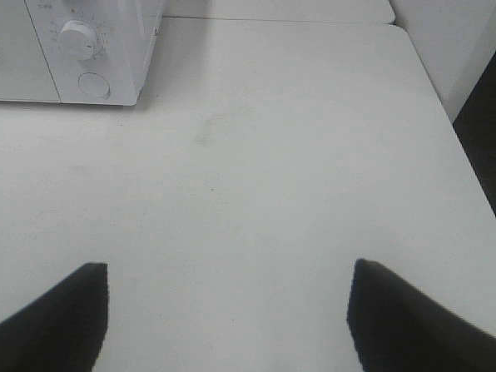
Am I, at my fingertips, closer than 90cm to the microwave at pixel (82,52)?
Yes.
You're looking through the wrist camera. How would you move to aim straight at the round button at pixel (93,85)?
15.1cm to the left and 0.6cm up.
What advance is still needed to bring the fingertips level with the round button at pixel (93,85)?
39.8cm.
